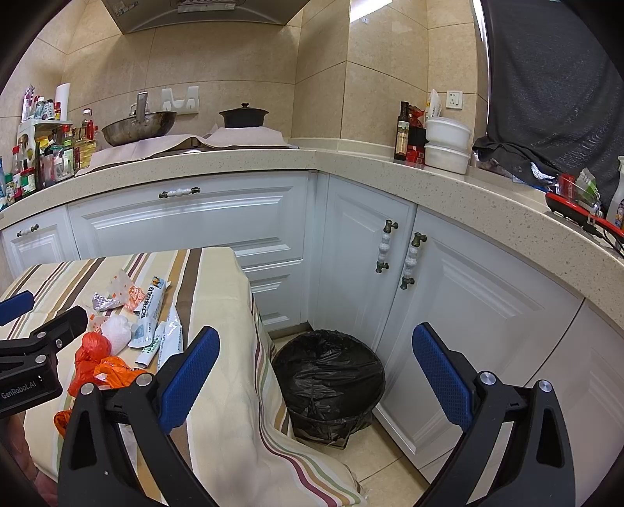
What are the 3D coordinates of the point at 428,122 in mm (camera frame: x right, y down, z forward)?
(410, -505, 690)

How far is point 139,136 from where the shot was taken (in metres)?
0.56

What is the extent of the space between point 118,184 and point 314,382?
733mm

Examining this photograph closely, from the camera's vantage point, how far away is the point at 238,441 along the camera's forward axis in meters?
0.17

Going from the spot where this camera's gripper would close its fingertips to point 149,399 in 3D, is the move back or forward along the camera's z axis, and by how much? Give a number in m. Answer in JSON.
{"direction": "back", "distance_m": 0.074}

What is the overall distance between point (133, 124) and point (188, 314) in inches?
26.72

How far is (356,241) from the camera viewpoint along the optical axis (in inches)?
23.76

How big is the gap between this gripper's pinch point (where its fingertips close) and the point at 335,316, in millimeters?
656

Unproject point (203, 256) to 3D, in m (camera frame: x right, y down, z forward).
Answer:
(-0.243, -0.011, 0.483)

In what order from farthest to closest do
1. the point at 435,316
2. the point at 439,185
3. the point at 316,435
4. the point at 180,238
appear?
the point at 180,238 > the point at 316,435 > the point at 435,316 > the point at 439,185

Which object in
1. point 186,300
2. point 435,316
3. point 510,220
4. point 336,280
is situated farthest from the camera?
point 336,280

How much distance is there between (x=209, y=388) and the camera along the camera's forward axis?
0.22 m

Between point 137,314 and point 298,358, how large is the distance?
408 millimetres

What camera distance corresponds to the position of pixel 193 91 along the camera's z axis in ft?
2.44

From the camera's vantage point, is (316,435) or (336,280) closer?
(316,435)

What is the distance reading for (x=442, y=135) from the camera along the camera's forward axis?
657 millimetres

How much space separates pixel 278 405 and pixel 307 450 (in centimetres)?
11.3

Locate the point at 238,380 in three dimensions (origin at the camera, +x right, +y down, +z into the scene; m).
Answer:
(-0.085, 0.132, 0.235)

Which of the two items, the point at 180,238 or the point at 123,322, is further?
the point at 180,238

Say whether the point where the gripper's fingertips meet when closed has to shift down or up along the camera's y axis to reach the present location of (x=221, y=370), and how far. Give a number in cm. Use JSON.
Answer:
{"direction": "down", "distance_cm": 8.9}

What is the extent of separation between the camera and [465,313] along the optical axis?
33.8 centimetres

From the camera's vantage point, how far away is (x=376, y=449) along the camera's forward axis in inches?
23.13

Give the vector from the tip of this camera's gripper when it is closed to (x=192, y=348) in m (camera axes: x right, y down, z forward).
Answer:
(-0.053, 0.000, -0.042)

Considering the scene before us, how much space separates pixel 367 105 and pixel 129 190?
0.83 metres

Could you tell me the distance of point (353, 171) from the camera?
0.52m

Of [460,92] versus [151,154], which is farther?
[460,92]

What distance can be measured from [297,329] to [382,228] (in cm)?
66.1
